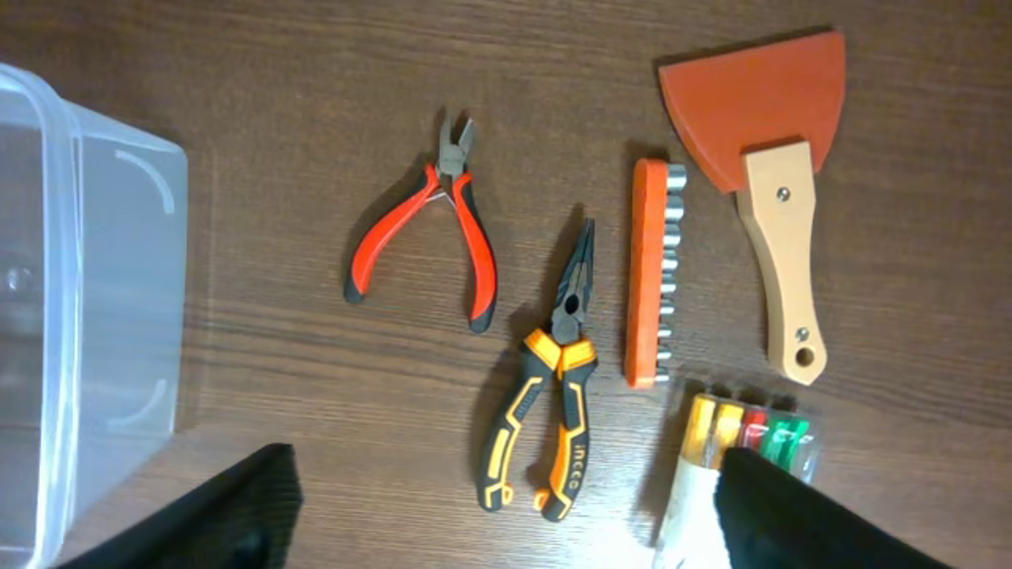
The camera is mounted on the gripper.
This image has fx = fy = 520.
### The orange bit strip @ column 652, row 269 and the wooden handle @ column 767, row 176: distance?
0.076 m or so.

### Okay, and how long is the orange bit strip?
Approximately 0.120 m.

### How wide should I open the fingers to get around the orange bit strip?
That'd be about 0.025 m.

